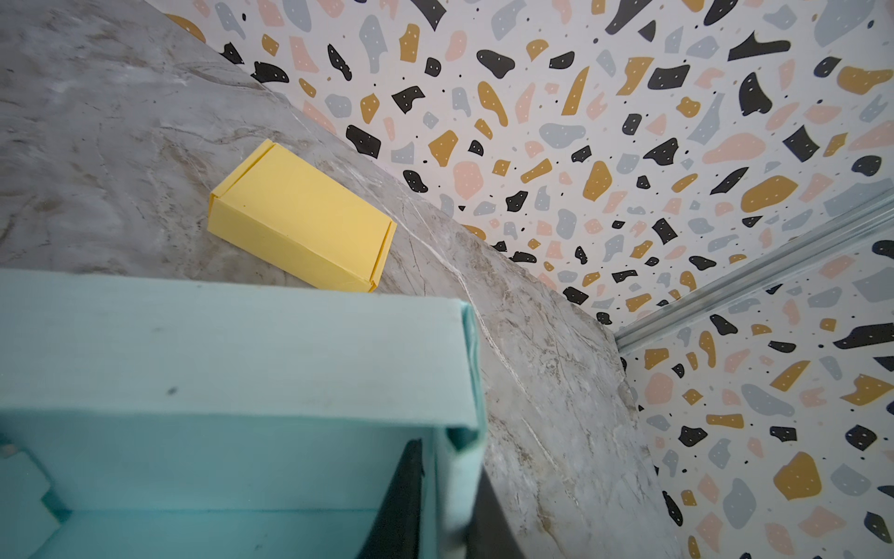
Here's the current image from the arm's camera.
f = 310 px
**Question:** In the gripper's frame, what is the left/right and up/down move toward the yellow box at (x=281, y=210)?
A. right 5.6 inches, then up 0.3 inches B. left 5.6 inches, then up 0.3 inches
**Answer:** B.

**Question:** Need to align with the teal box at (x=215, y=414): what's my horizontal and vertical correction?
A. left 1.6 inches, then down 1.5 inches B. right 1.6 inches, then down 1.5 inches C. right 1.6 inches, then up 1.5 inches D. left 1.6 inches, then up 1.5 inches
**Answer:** D.

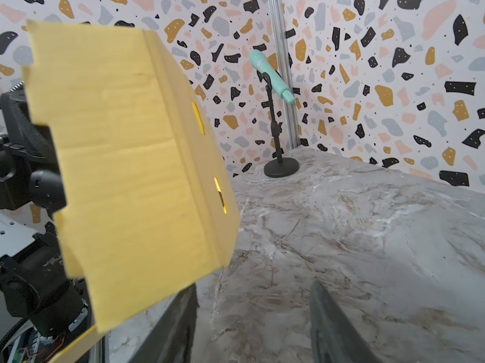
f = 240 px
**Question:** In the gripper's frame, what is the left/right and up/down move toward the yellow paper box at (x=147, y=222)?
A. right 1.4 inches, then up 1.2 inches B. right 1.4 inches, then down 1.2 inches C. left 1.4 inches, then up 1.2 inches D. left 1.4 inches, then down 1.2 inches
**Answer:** C.

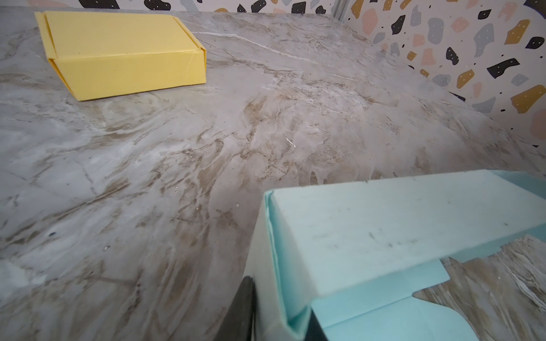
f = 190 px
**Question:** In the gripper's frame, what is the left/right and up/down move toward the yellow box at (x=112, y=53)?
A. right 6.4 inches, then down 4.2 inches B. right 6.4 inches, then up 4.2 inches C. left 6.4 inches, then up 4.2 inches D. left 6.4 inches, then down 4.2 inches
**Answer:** C.

